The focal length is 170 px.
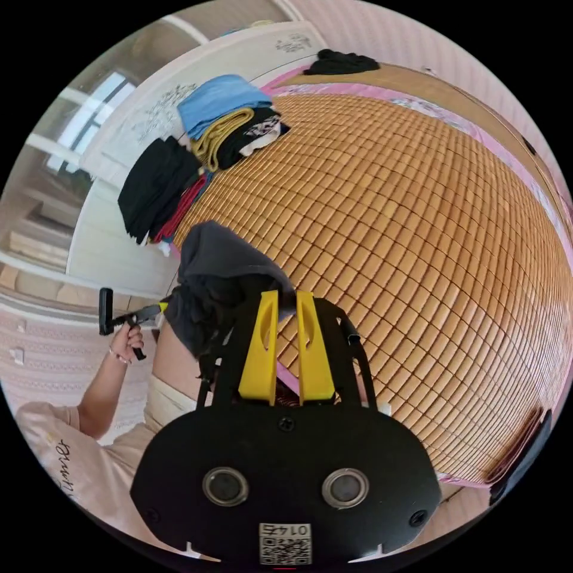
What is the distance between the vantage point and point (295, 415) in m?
0.047

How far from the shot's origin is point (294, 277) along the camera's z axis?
0.337 metres
